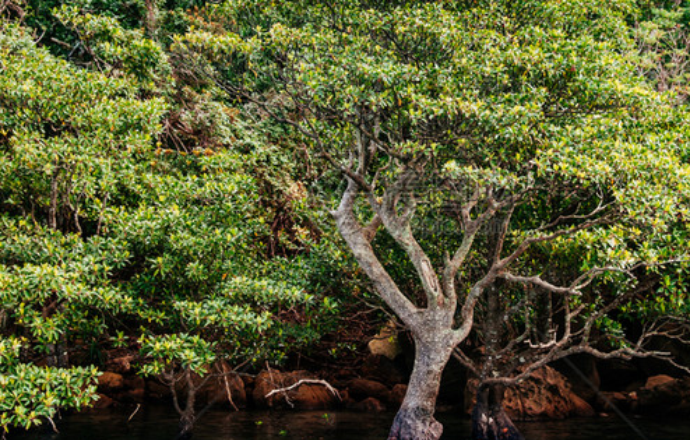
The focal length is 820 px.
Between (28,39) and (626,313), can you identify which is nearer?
(626,313)

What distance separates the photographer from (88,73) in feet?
71.3

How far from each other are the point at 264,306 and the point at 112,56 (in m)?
9.25

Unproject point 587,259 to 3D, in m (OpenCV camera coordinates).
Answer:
(5.38, 0.87, 17.82)

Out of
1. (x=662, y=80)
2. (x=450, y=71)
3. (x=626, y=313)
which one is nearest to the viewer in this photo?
(x=450, y=71)

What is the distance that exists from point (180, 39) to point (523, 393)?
1640 cm

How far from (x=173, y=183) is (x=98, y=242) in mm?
2443

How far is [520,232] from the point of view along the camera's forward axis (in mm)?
20051

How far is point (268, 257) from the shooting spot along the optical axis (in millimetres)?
27857

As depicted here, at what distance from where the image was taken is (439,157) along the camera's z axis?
19402 millimetres

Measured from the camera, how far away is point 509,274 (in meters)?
20.2

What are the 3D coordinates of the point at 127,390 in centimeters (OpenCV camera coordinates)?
(-809, 639, 3159)

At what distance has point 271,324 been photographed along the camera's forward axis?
70.2ft

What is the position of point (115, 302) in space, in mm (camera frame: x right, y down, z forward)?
(-5262, 1893, 19390)

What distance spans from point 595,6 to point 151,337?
14622 millimetres

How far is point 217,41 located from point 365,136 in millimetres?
4264

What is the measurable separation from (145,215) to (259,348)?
451cm

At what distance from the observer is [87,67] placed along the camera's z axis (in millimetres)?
30597

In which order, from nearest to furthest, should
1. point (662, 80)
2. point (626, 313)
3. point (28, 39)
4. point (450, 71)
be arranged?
point (450, 71) → point (626, 313) → point (28, 39) → point (662, 80)

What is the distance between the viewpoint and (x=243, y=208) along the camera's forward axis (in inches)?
848

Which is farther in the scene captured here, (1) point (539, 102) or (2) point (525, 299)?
(2) point (525, 299)

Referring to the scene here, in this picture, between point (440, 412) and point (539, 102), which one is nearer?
point (539, 102)

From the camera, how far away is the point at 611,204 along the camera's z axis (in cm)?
1813
